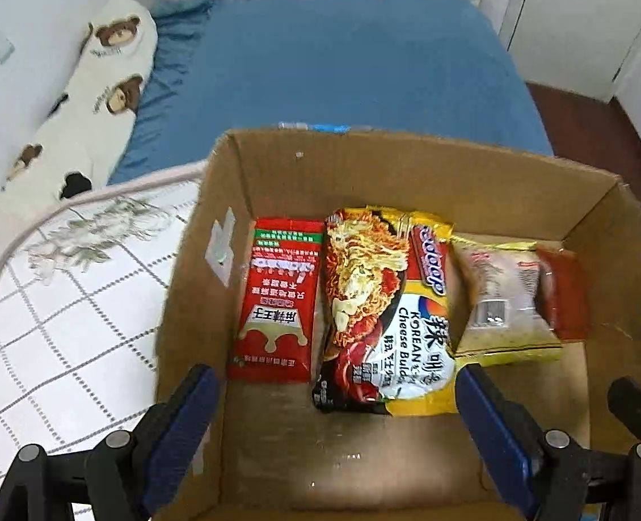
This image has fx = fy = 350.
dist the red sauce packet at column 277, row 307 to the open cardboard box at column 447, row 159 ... 168 mm.
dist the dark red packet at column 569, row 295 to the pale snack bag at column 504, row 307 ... 97 mm.
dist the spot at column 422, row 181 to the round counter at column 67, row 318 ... 325 mm.
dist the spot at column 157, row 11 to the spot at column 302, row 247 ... 1495 mm.
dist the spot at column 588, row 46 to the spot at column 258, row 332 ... 2155 mm.
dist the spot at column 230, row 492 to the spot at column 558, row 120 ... 1993 mm.
